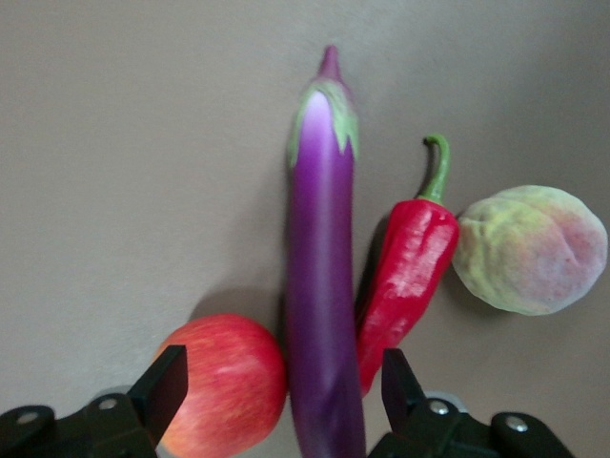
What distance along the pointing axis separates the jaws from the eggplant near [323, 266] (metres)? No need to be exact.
0.04 m
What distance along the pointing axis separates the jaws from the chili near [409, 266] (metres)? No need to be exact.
0.05 m
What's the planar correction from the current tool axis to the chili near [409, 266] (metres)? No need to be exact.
0.07 m right; 0.04 m up
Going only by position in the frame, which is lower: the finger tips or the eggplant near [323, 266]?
the finger tips
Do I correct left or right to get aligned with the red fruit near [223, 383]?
left
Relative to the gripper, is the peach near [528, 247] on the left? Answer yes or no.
no
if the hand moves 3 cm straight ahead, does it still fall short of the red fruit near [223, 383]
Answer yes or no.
no
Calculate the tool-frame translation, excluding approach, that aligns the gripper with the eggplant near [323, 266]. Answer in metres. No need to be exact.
0.02 m right; 0.04 m up
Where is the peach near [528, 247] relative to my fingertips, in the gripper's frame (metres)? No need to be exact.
0.12 m right; 0.05 m up; 0.03 m forward
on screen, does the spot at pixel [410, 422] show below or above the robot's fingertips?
below
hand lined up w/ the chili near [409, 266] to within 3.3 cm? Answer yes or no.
no
